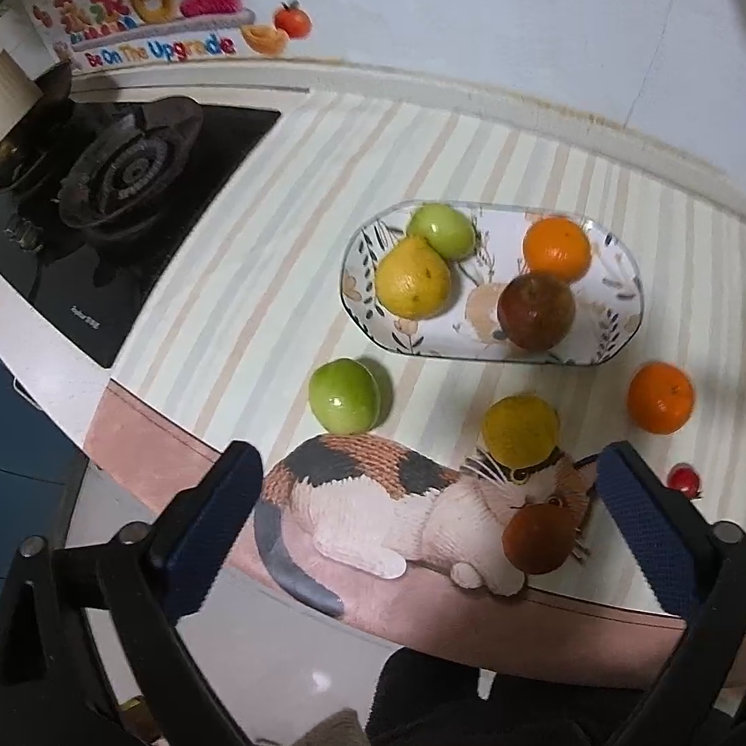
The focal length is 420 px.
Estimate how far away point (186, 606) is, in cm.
6.1
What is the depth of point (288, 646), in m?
0.824
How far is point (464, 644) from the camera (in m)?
0.258
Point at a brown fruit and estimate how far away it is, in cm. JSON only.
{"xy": [536, 312], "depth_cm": 30.7}
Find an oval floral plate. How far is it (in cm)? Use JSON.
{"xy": [623, 331], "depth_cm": 33.9}
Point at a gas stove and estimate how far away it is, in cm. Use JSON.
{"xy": [105, 194], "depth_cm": 42.6}
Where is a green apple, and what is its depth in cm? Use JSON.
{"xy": [442, 230], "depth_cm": 34.5}
